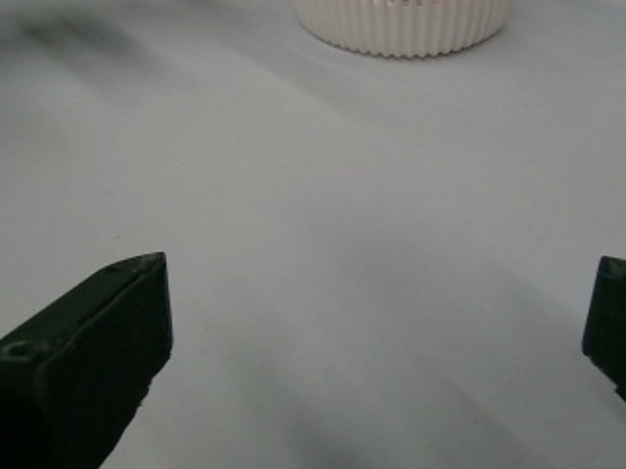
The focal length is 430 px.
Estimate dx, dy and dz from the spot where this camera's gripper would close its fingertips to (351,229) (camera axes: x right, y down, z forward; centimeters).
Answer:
(0.1, -0.8, 5.7)

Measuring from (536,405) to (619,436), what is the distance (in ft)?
0.068

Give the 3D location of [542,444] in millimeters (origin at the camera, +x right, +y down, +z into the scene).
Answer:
(62, 56, 110)

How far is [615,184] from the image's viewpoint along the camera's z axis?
165 millimetres

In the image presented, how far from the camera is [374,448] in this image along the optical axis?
0.116 metres

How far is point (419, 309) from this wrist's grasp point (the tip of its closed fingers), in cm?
4.1

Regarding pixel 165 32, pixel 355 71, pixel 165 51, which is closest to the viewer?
pixel 355 71

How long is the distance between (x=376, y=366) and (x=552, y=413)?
0.051 metres

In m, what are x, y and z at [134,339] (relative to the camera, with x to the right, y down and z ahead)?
(-0.030, 0.018, 0.074)

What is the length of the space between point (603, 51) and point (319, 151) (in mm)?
174

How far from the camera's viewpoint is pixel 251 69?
10.40 inches

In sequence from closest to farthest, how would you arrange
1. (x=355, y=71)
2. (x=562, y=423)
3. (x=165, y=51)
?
1. (x=562, y=423)
2. (x=355, y=71)
3. (x=165, y=51)

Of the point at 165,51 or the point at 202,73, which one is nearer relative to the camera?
the point at 202,73

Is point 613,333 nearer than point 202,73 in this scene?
Yes

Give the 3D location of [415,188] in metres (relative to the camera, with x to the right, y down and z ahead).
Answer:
(0.044, -0.020, 0.178)

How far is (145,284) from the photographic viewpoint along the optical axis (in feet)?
0.256

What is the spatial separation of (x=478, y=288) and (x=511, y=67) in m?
0.150

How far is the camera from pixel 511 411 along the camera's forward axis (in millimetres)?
117

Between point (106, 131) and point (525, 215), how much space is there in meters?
0.217

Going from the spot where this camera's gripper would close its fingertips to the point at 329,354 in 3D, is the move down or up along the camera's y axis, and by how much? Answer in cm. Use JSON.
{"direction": "down", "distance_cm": 3.2}

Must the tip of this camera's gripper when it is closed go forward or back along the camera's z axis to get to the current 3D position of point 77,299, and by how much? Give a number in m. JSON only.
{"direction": "back", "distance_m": 0.043}

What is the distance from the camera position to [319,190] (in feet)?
0.609

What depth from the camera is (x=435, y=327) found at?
136 millimetres

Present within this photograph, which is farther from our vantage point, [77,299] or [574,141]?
[574,141]

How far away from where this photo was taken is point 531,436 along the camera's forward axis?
0.366ft

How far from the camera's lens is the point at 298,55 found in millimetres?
268

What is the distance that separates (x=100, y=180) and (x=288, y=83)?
11.4 cm
